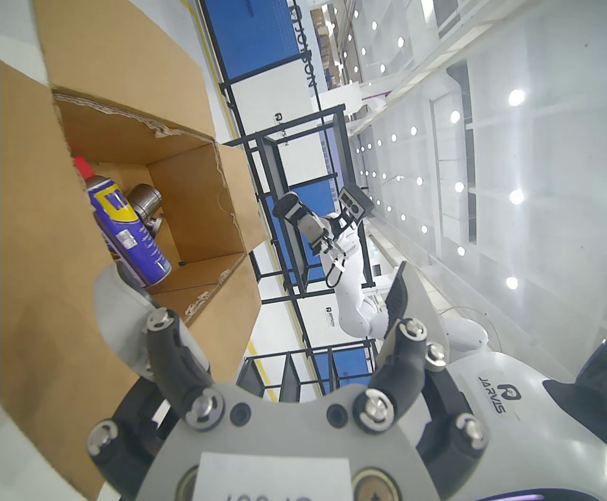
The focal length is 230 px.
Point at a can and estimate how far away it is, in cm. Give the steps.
Location: (127, 235)
Edges: (89, 178), (158, 282)
Size in the image = sqrt((158 - 89)**2 + (282 - 178)**2) = 125 px
Actual size ~ 16.5 cm
Distance from the camera = focal length * actual size / size in the image = 230 * 16.5 / 125 = 30.4 cm
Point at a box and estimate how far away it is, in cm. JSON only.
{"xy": [138, 117], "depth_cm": 24.2}
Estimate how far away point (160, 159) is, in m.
0.435
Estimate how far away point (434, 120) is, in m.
4.714
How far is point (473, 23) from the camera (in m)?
2.850
